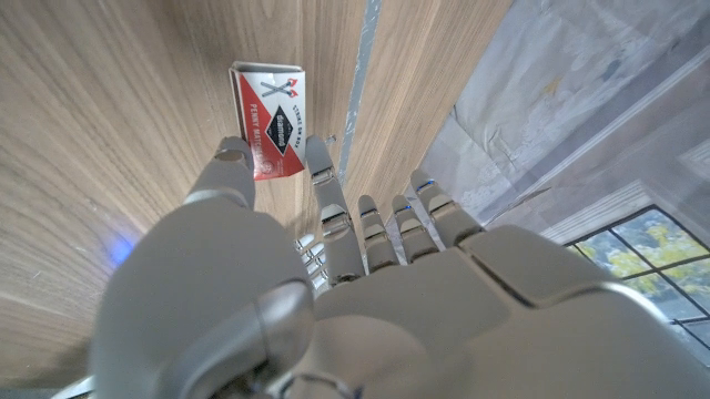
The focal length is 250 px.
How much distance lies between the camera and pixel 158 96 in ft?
0.576

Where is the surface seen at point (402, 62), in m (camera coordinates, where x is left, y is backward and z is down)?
(-0.064, -0.302, -0.162)

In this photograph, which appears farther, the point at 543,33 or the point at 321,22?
the point at 543,33

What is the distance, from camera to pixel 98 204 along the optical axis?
0.670 feet

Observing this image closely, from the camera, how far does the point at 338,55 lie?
0.241 meters

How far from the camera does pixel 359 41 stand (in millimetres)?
244

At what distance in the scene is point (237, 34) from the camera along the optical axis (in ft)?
0.584

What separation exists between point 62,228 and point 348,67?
0.282 m

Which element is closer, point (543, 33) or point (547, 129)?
point (543, 33)

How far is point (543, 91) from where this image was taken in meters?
0.353

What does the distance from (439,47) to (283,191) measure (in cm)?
27.4

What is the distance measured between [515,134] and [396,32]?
0.880 feet

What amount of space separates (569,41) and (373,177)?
327 mm

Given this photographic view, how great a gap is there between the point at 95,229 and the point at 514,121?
0.541m

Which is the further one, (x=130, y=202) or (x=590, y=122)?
(x=590, y=122)

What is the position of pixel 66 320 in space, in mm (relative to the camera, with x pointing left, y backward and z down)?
(314, -274, 117)

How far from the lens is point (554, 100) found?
13.58 inches

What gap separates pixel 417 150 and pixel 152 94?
1.505ft

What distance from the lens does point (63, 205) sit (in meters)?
0.189

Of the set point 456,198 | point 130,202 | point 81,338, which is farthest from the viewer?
point 456,198

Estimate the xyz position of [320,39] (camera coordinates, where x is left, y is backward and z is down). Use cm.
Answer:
(2.6, -21.7, -13.5)

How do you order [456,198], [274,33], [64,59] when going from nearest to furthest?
[64,59]
[274,33]
[456,198]

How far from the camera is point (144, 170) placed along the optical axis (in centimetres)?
20.7
